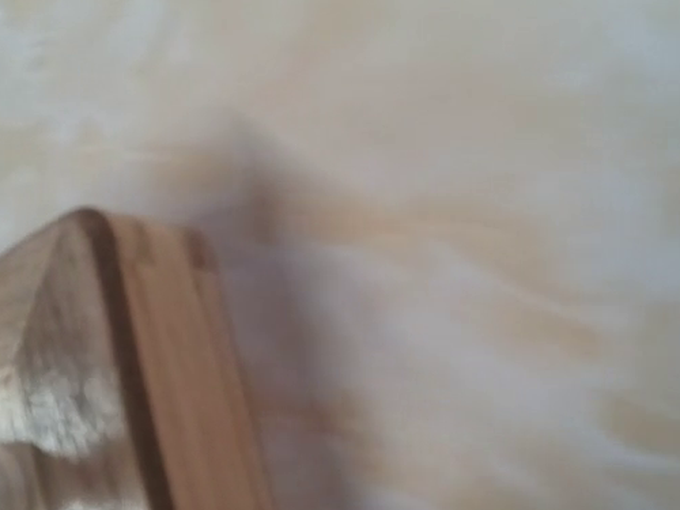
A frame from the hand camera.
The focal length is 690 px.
Prompt: Identify the one closer to the camera: point 649,259 or point 348,238.
Options: point 348,238 | point 649,259
Response: point 649,259

Prompt: what depth is point 435,195 at
Options: 10 centimeters | 20 centimeters | 5 centimeters
Response: 10 centimeters

Prompt: In three-dimensional space, how far apart are point 348,238 and point 271,15?
Options: 9 centimeters | 4 centimeters | 1 centimeter | 2 centimeters
Response: 4 centimeters

